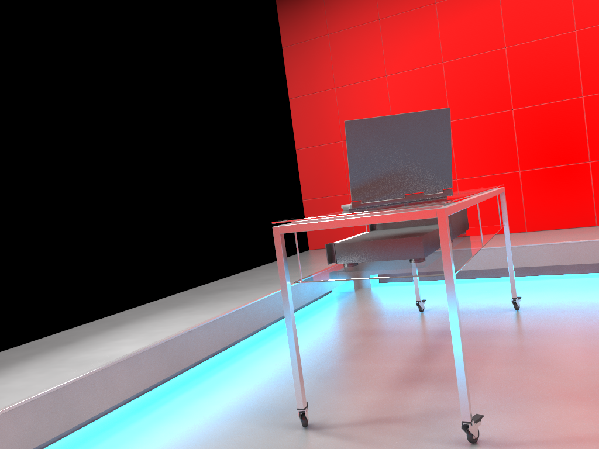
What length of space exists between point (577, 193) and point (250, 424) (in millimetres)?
3364

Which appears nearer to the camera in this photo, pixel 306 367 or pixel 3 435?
pixel 3 435

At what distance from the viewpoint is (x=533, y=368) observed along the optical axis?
77.3 inches

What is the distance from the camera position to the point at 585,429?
146cm

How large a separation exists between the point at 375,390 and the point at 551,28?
3392 millimetres

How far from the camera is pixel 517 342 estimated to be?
229 cm

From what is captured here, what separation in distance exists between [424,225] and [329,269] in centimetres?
53

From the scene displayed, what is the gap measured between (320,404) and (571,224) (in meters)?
3.08

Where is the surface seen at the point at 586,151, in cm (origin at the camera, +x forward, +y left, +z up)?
(398, -220, 56)

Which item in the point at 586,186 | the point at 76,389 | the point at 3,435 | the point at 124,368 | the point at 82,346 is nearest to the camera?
the point at 3,435

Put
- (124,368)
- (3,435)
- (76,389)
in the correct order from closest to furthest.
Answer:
(3,435) → (76,389) → (124,368)

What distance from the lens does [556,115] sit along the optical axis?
13.3 ft

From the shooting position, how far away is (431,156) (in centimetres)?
167

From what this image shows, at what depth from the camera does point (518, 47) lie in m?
4.12

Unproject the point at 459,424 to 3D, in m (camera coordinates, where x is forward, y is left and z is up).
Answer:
(1.60, -0.49, -0.62)

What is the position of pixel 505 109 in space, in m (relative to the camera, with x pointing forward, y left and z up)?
(4.21, -1.67, 0.93)

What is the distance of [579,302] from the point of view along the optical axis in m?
2.81

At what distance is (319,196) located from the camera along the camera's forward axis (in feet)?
16.6

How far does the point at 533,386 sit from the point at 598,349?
0.47 metres

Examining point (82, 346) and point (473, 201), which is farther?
point (82, 346)

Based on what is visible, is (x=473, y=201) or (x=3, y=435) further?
(x=473, y=201)

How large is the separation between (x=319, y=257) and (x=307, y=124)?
55.3 inches

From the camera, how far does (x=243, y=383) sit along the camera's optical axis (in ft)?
7.34
